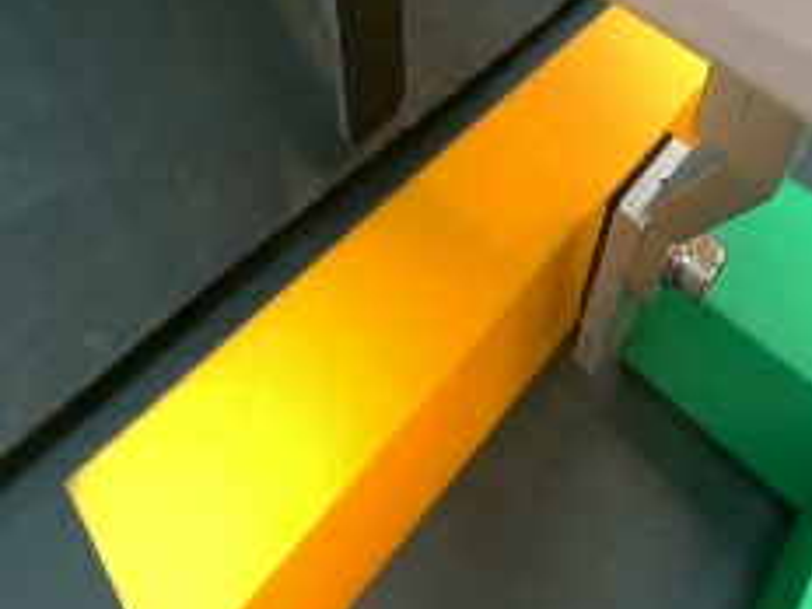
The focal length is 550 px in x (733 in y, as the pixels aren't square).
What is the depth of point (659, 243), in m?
0.11
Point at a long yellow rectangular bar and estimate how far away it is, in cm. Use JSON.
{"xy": [236, 523], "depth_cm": 9.4}
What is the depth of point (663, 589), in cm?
12.3
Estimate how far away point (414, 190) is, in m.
0.13
